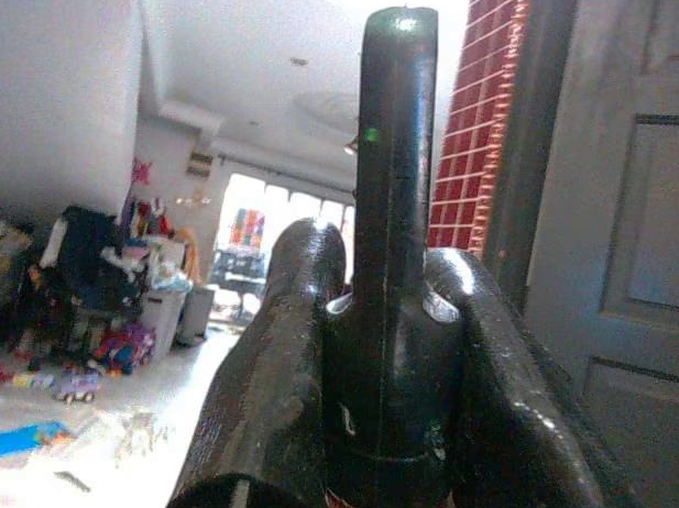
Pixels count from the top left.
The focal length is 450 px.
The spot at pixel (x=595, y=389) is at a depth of 728 mm.
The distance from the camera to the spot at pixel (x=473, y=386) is 63 mm.
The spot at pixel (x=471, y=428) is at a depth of 63 mm.
